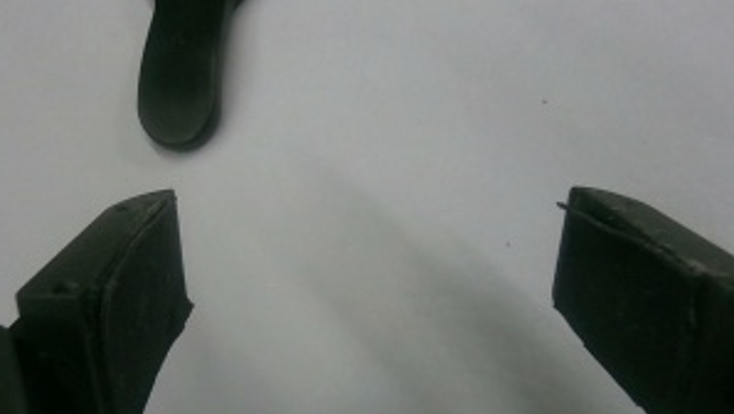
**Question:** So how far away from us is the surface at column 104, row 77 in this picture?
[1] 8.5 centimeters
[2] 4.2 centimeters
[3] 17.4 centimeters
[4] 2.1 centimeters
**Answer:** [3] 17.4 centimeters

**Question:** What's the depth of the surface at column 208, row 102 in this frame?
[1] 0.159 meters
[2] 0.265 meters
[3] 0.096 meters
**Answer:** [1] 0.159 meters

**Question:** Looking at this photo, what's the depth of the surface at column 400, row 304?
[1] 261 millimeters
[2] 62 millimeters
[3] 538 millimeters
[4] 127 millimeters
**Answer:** [4] 127 millimeters

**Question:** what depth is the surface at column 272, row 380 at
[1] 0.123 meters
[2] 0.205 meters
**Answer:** [1] 0.123 meters

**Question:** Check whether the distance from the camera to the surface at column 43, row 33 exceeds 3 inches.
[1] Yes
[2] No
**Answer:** [1] Yes

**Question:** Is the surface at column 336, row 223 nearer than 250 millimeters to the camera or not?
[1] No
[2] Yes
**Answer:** [2] Yes

